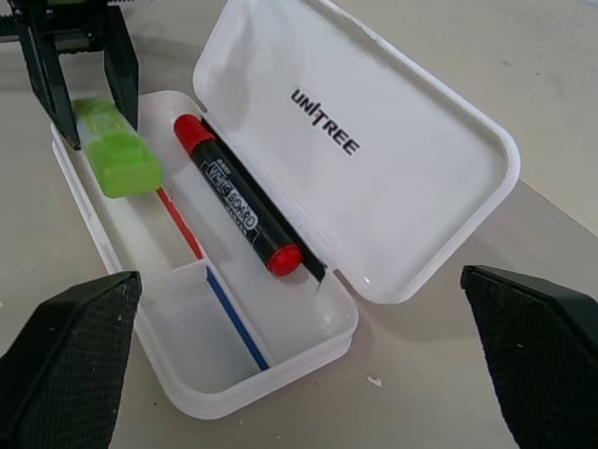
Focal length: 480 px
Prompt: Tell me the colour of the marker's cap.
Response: The marker's cap is red.

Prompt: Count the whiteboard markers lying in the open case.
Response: There is one whiteboard marker in the case.

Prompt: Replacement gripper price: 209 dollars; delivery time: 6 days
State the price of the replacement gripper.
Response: The replacement gripper costs 209 dollars.

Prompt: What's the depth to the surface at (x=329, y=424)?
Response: Roughly 7.4 in

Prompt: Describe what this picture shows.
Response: An open white plastic case labelled UNITREE holds a black and red whiteboard marker, while a dark gripper holds a bright green object over one of its compartments.

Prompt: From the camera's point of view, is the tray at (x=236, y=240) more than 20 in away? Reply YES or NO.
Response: NO

